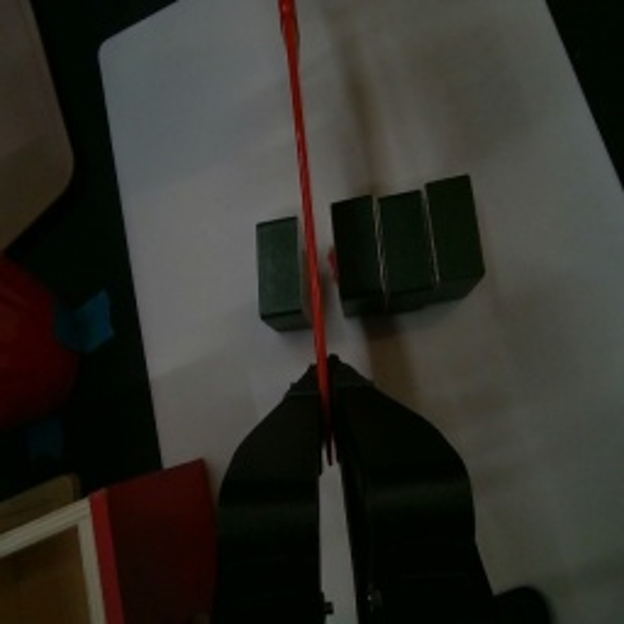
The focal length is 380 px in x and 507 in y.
how much further back is point (237, 32) compared to point (488, 71) 1.3 in
how much further back is point (303, 35) compared to point (571, 376) 2.2 in
how much further back is point (320, 181) compared to point (398, 498) 5.3 in
